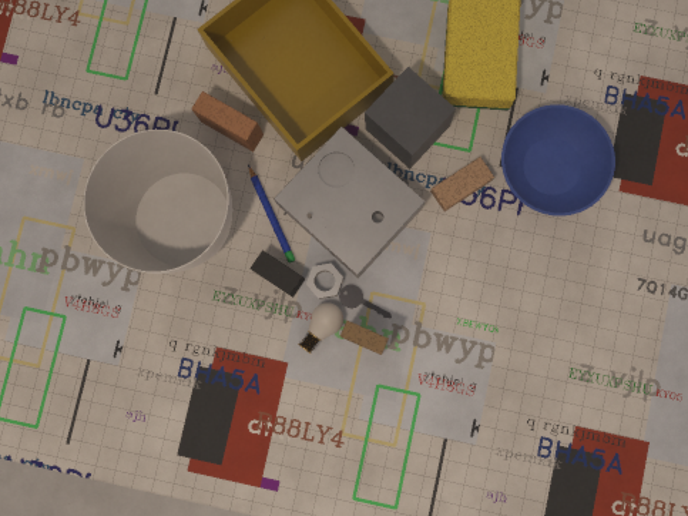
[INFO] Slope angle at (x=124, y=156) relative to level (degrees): 84 degrees
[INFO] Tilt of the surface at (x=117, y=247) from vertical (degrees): 8 degrees
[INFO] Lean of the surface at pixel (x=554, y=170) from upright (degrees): 90 degrees
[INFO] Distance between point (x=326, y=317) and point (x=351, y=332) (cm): 6.4 cm
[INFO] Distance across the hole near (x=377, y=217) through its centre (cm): 1.2 cm
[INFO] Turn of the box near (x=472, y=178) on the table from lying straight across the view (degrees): 33 degrees
